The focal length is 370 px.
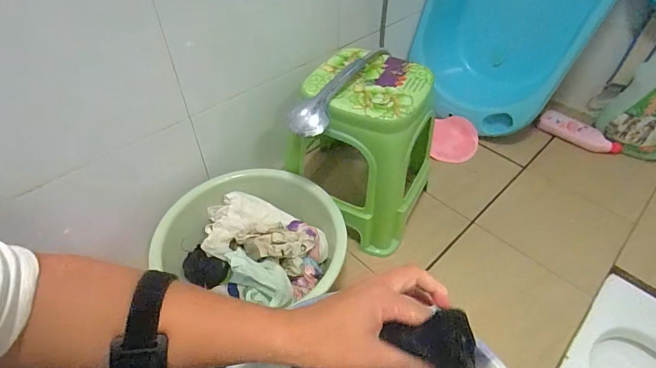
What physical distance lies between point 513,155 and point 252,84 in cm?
77.1

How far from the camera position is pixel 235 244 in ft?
2.613

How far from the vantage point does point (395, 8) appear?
1.101 meters

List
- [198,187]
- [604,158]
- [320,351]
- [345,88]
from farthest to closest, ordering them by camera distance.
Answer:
[604,158] > [198,187] > [345,88] > [320,351]

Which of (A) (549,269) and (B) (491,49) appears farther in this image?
(B) (491,49)

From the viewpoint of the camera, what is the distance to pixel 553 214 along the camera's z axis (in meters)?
0.957

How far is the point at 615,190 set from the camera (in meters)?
0.988

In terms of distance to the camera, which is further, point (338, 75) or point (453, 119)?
point (453, 119)

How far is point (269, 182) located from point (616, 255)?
0.815m

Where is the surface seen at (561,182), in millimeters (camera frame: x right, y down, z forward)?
(637, -3, 1023)

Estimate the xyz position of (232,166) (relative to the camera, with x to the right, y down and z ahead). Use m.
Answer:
(-0.230, -0.043, 0.904)

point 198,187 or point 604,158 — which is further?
point 604,158

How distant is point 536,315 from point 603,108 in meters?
0.740

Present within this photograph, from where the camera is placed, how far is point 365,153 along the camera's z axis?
73.3 centimetres

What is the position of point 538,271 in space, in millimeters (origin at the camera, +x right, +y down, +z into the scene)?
(474, 198, 845)

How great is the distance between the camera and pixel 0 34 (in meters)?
0.537

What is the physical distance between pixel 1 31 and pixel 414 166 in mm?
802

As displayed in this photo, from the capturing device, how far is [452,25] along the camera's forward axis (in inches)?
46.60

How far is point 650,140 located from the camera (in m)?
1.032

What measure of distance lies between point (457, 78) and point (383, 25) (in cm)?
31.1

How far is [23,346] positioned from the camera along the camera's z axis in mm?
260

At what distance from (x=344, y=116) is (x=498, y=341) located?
0.537m

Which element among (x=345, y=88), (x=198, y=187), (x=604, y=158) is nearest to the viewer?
(x=345, y=88)
